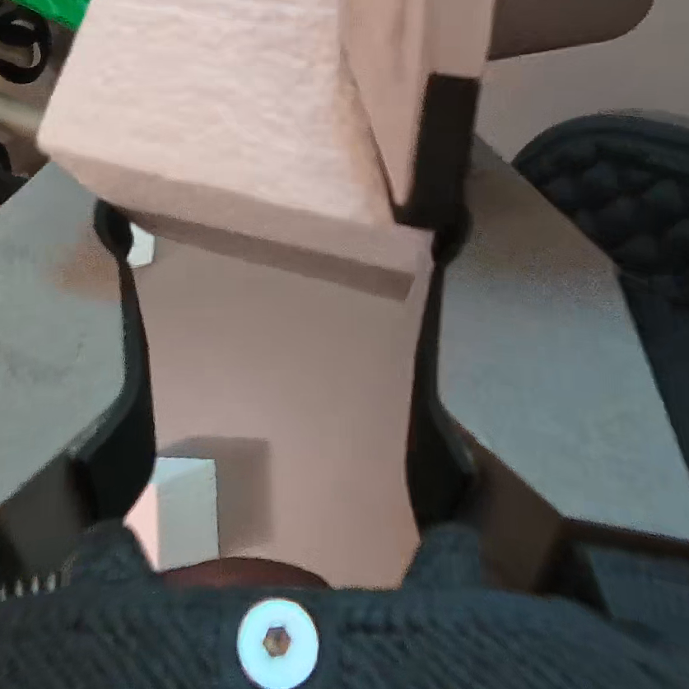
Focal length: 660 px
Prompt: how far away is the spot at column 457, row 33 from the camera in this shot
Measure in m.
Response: The camera is 0.062 m from the spot at column 457, row 33.

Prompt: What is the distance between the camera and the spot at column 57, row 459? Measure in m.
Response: The depth is 0.069 m.

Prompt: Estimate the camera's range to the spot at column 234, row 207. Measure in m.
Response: Maybe 0.078 m.

